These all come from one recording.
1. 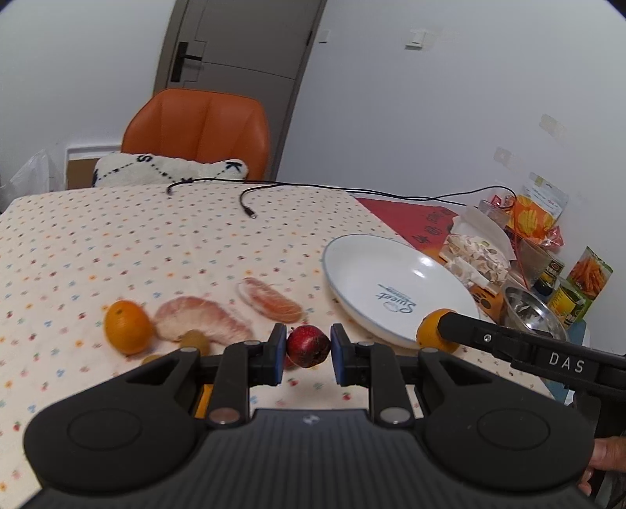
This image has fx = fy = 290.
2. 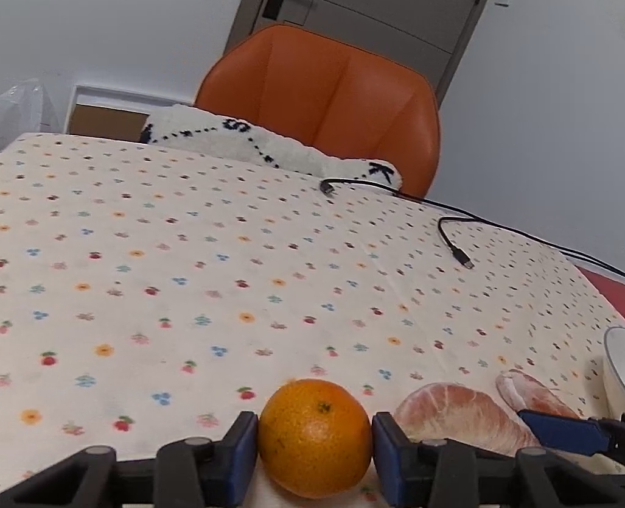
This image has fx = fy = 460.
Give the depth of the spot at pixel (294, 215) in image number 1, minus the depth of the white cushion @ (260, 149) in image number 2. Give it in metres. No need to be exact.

-0.29 m

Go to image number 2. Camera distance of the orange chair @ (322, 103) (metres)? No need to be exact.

0.88 m

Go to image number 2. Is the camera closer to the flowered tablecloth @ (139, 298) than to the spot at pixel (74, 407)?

no

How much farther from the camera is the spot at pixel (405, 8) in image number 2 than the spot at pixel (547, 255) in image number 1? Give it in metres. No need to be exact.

1.03 m

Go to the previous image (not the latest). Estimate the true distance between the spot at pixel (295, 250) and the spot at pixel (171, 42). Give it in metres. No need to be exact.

1.49 m

